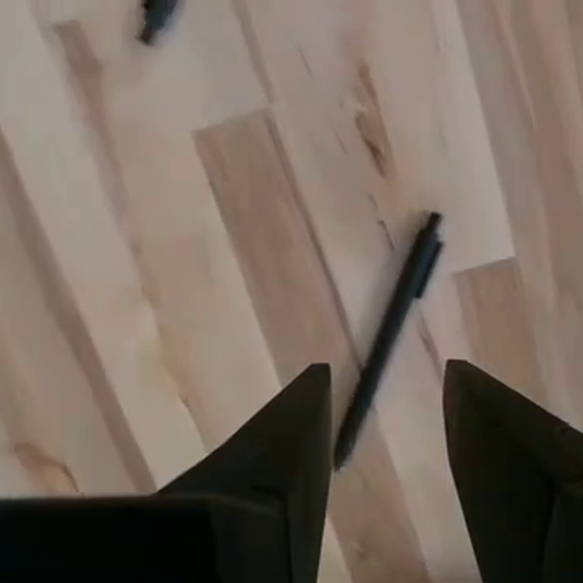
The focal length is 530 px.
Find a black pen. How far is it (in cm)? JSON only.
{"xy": [425, 253], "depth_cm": 25.1}
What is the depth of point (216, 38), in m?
0.237
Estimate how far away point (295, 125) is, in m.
0.245
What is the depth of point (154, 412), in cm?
28.4
